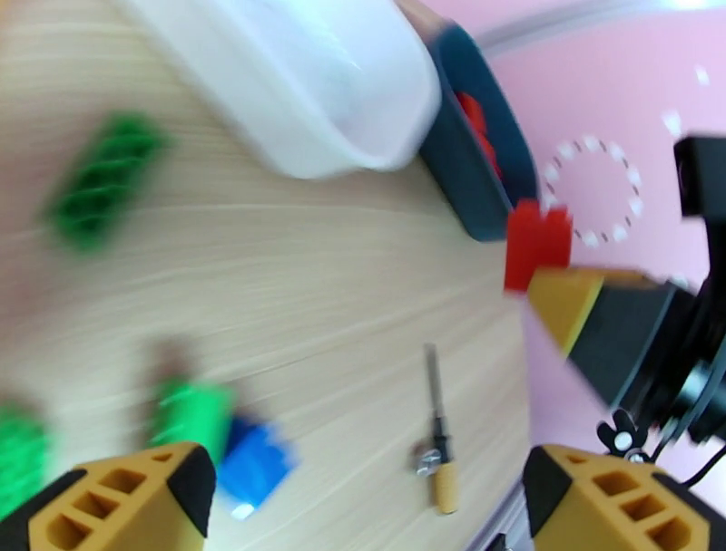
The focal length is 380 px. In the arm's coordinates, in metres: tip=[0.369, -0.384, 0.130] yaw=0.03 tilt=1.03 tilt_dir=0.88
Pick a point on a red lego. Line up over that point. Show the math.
Red lego: pixel (538, 237)
Where the gripper would land: (219, 425)
Error right in the picture ≈ 0.088 m
Error up in the picture ≈ 0.082 m
Picture right, in the arm's axes = (cos(yaw), sin(yaw)) = (cos(0.03), sin(0.03)) = (1.000, 0.030)
Picture up, in the arm's axes = (-sin(yaw), cos(yaw)) = (-0.030, 1.000)
Move = error right × picture right + error up × picture up = 0.088 × (1.000, 0.030) + 0.082 × (-0.030, 1.000) = (0.086, 0.085) m
Target = tip + move = (0.369, -0.384) + (0.086, 0.085) = (0.455, -0.299) m
Length of the move = √(0.086² + 0.085²) = 0.121 m
Lined up to begin with (within 0.02 m)? 0.121 ≥ 0.02, so no
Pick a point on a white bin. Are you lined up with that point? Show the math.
White bin: pixel (326, 84)
Where the gripper would land: (219, 425)
Error right in the picture ≈ 0.070 m
Error up in the picture ≈ 0.232 m
Picture right, in the arm's axes = (cos(yaw), sin(yaw)) = (cos(0.03), sin(0.03)) = (1.000, 0.030)
Picture up, in the arm's axes = (-sin(yaw), cos(yaw)) = (-0.030, 1.000)
Move = error right × picture right + error up × picture up = 0.070 × (1.000, 0.030) + 0.232 × (-0.030, 1.000) = (0.063, 0.234) m
Target = tip + move = (0.369, -0.384) + (0.063, 0.234) = (0.432, -0.150) m
Length of the move = √(0.063² + 0.234²) = 0.242 m
Lined up (within 0.02 m)? 0.242 ≥ 0.02, so no
